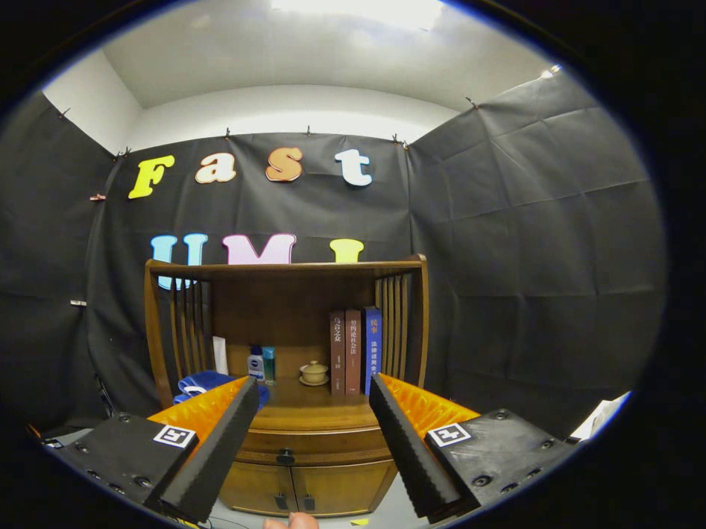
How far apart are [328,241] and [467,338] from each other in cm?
80.6

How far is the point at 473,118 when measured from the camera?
90.4 centimetres

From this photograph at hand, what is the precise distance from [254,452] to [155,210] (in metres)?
1.307

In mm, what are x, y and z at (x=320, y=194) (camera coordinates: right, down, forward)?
(-152, -405, 1180)

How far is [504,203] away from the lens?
82.0cm

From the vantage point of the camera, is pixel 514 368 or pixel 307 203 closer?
pixel 514 368

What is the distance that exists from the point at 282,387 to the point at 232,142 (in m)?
1.427

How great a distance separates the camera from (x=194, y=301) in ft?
1.910

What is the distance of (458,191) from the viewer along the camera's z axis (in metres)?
1.049

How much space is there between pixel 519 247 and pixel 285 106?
1679 mm

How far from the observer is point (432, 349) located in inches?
41.19

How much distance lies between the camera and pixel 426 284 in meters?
0.451

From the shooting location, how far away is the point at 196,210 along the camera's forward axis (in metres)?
1.009

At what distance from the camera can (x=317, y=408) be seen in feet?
1.564

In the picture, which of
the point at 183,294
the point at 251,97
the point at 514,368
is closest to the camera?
the point at 183,294

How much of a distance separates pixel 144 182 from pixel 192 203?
423mm

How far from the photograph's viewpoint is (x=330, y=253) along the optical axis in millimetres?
1136

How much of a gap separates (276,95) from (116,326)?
2.031m

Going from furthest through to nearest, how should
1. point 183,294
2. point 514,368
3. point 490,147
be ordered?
point 490,147, point 514,368, point 183,294

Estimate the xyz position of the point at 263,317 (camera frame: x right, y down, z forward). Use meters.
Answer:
(-0.274, 0.189, 0.703)

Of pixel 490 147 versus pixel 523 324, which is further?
pixel 490 147

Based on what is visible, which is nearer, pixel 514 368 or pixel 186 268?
pixel 186 268

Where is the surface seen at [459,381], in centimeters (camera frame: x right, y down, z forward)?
(49.0, 56.7, 88.2)
